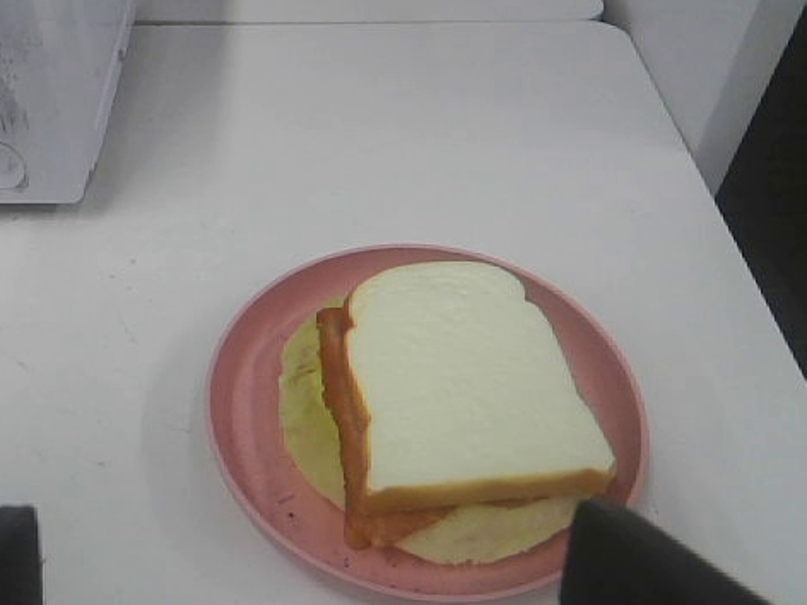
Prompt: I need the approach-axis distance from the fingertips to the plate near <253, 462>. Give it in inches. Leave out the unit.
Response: 10

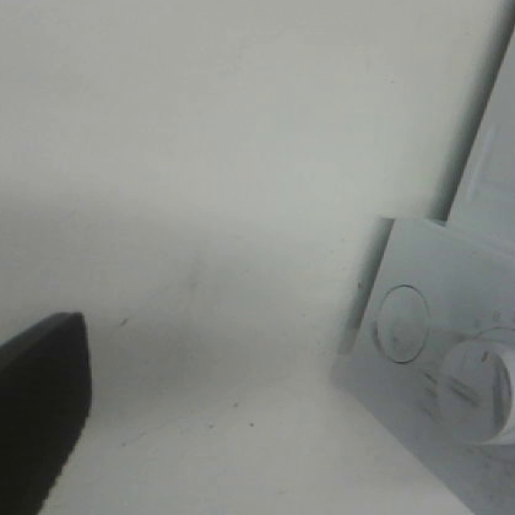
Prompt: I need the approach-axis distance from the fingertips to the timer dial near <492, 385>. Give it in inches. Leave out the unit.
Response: 3

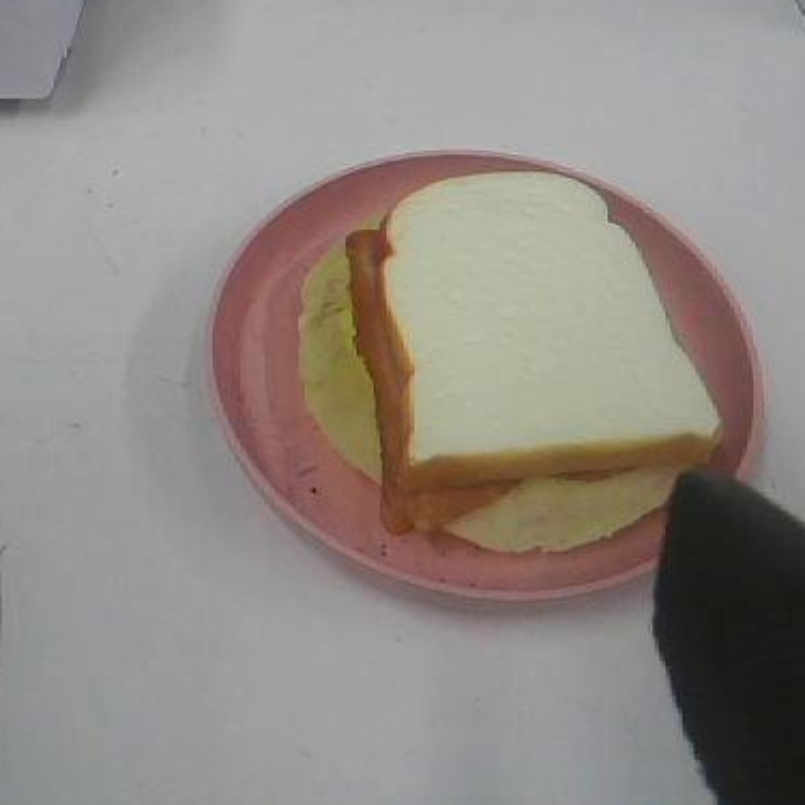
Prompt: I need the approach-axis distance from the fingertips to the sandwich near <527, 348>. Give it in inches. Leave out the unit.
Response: 10

